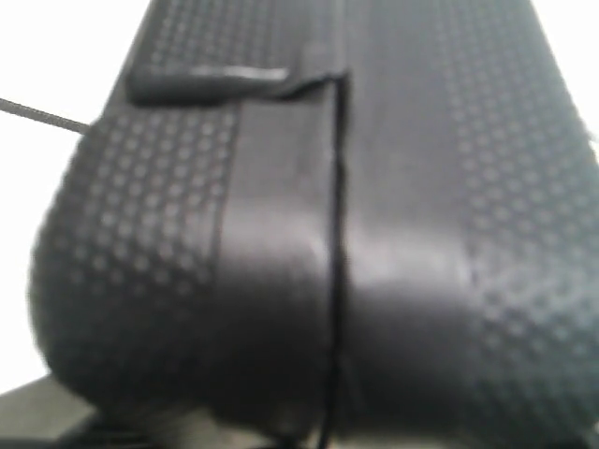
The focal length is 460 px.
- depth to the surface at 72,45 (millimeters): 355
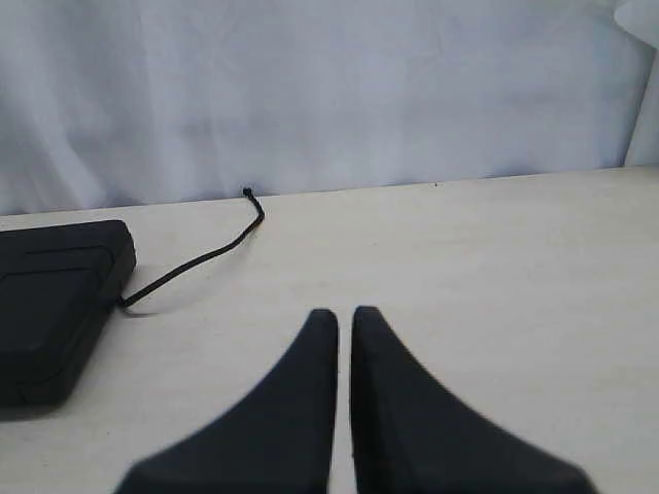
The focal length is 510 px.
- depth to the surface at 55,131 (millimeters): 696
